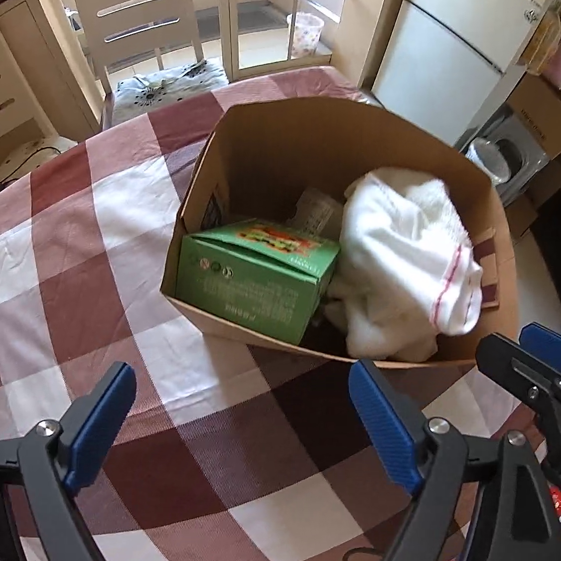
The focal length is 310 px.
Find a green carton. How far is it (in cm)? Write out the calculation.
Location: (263, 276)
Edges: (180, 253), (321, 295)
Size in pixels = √((321 − 180)² + (295 − 253)²) = 147 px
Real size ≈ 8.4 cm
Distance from the camera = focal length × real size / size in pixels = 310 × 8.4 / 147 = 17.7 cm
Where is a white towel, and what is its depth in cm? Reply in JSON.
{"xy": [404, 285], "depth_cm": 18.2}
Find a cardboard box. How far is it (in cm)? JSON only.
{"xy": [263, 154], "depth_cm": 25.3}
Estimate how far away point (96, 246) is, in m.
0.348
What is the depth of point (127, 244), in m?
0.348
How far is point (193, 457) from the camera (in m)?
0.281
